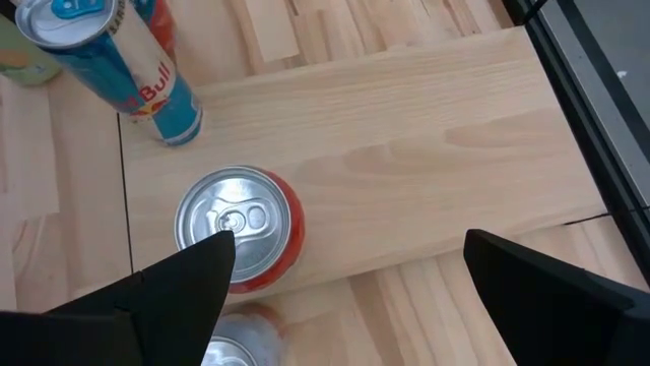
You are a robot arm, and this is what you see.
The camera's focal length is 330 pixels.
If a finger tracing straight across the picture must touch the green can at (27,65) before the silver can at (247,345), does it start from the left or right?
Left
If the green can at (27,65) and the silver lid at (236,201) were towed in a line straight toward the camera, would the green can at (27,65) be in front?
No
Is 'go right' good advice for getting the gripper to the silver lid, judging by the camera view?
No
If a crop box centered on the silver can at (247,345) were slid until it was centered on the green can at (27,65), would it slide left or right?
Left
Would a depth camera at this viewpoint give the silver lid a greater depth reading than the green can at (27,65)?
No
